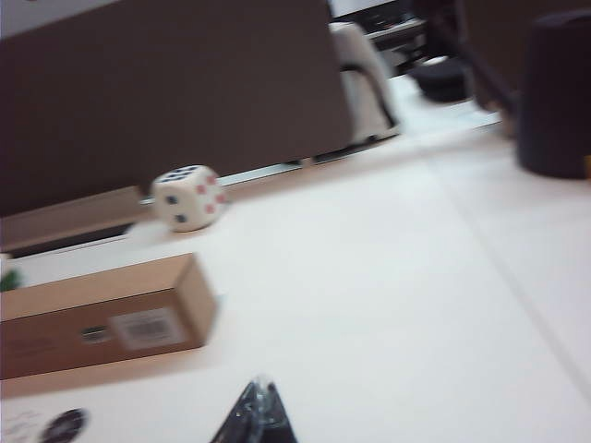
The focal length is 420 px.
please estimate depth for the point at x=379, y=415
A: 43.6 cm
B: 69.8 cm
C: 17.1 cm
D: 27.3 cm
D
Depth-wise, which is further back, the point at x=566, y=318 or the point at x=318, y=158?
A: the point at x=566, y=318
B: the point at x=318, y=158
B
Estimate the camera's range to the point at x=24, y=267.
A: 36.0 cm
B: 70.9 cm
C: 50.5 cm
B
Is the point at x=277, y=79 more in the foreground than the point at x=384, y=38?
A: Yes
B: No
A
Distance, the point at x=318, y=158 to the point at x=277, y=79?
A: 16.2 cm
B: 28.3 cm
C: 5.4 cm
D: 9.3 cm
A
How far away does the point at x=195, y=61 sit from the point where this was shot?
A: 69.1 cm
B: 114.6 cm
A
